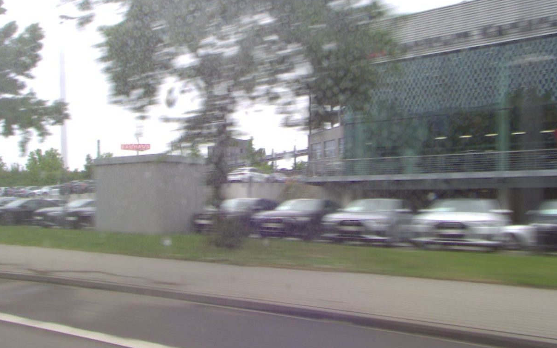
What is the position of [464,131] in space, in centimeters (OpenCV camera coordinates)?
(1650, -357, 4183)

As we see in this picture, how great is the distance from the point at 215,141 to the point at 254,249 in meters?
2.82

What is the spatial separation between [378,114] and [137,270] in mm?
75521

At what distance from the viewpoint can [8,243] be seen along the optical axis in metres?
13.9

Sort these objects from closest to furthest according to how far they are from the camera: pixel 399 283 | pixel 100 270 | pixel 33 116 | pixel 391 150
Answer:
pixel 399 283
pixel 100 270
pixel 33 116
pixel 391 150

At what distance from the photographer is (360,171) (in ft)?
89.0

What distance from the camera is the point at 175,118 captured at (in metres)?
11.4

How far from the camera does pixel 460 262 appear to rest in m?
8.67

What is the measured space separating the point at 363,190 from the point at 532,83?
21650 mm

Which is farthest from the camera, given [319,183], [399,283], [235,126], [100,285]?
[319,183]

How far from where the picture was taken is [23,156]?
2245cm

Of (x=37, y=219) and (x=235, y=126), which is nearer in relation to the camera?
(x=235, y=126)

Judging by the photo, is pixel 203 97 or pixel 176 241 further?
pixel 176 241

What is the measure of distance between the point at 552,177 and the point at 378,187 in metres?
8.97

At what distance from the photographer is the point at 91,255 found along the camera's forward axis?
11140 mm

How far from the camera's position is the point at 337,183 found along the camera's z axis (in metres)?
30.4

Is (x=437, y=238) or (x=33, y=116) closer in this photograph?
(x=437, y=238)

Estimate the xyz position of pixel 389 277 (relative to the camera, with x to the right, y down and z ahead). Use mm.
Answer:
(1894, 1708, 7821)

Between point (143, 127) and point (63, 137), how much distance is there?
24.1 feet

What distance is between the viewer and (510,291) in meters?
6.80

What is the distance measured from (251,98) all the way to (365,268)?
5.87 m

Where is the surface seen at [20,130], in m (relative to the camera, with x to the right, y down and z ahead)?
(-13.31, -2.16, 22.74)

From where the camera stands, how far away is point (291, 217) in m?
13.5
